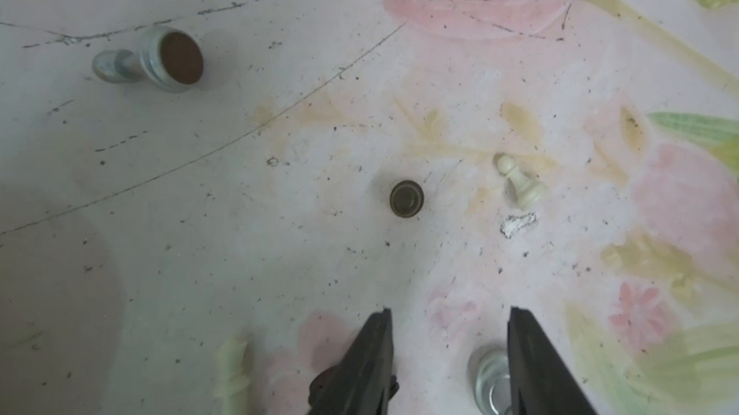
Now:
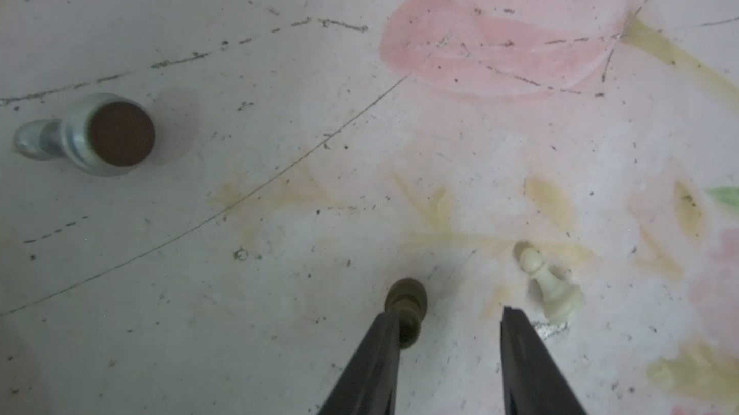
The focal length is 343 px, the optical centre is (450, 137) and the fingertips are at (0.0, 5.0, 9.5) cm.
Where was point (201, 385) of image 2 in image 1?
[241, 264]
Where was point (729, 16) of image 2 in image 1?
out of view
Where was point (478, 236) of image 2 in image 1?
[464, 149]
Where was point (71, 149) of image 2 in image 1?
[147, 66]
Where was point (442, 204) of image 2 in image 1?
[435, 124]
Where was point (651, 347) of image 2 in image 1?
[604, 236]
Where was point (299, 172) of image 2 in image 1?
[319, 97]
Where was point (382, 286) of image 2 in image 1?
[387, 187]
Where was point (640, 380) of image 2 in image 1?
[595, 261]
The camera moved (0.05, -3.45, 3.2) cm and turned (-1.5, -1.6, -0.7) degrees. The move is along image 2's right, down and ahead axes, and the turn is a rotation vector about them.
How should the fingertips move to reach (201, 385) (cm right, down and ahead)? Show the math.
Match in image 1: (241, 264)
Lens distortion: small
With the camera's turn undone = (241, 264) rotated by (1.5, 1.6, 0.7) degrees = (254, 249)
Disparity in y = 249 - 385 = -136 px
Pixels from centre = 249 - 137 = 112 px
Depth = (focal length * move down - pixels from centre * move ahead) / disparity = (343 * (-3.45) - 112 * 3.2) / (-136) = (-1183.35 - 358.4) / (-136) = -1541.75 / (-136) = 11.3 cm
Right of the camera: about -8.2 cm
Down from the camera: about 7.7 cm
Offset = (right, down, depth) - fingertips = (-8.2, 7.7, 11.3) - (0.0, 5.0, 9.5) = (-8.2, 2.7, 1.8) cm
Between the fingers? no
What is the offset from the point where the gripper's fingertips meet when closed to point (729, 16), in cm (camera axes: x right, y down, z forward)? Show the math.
Match in image 1: out of view, so can't triangulate
Depth: about 14.9 cm
Right of the camera: about 12.2 cm
Down from the camera: about -5.0 cm
Offset = (right, down, depth) - fingertips = (12.2, -5.0, 14.9) - (0.0, 5.0, 9.5) = (12.2, -10.0, 5.4) cm
Between the fingers? no
